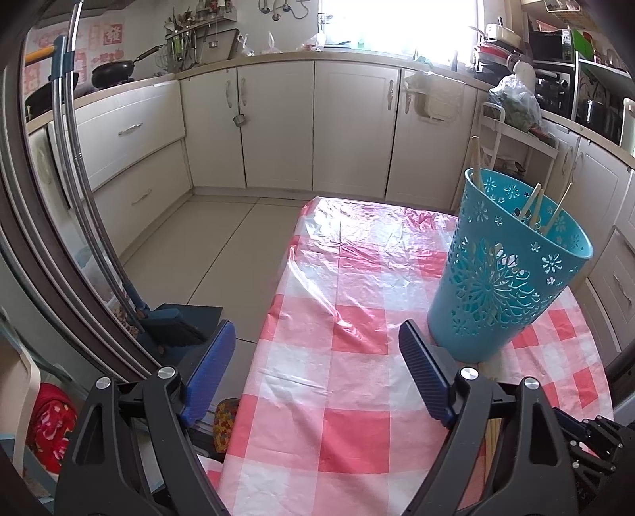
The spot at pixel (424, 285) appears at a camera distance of 30.4 centimetres.
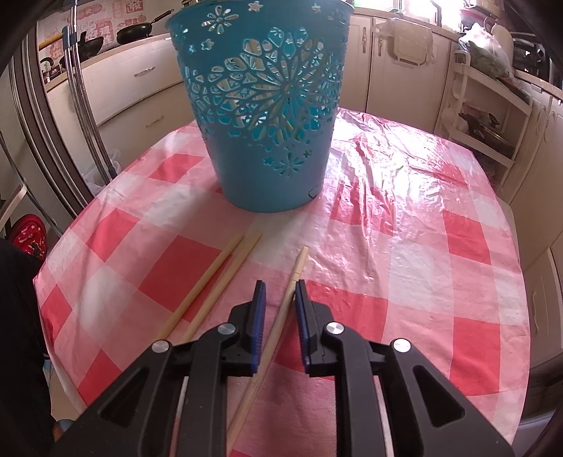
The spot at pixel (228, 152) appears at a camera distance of 13.9 centimetres.
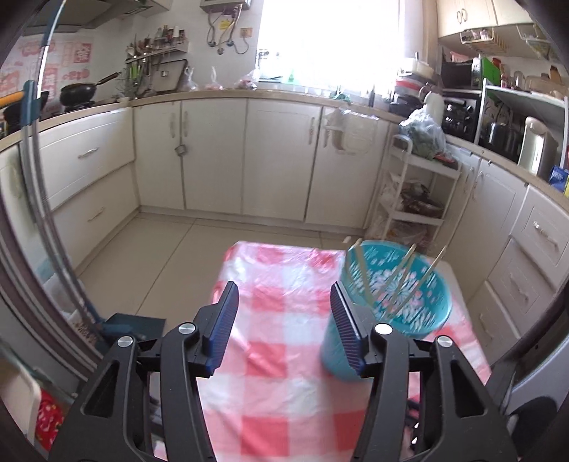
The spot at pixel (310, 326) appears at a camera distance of 34.4 centimetres.
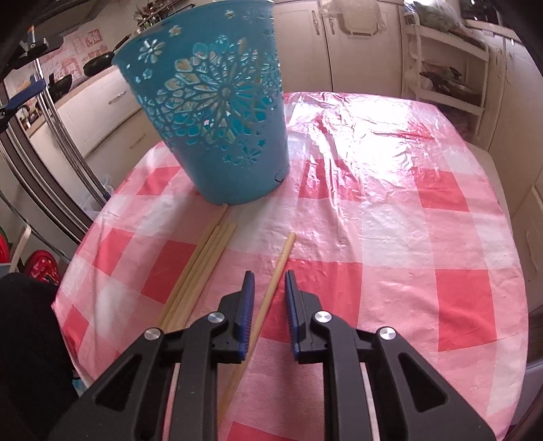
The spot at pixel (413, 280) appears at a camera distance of 11.4 centimetres.
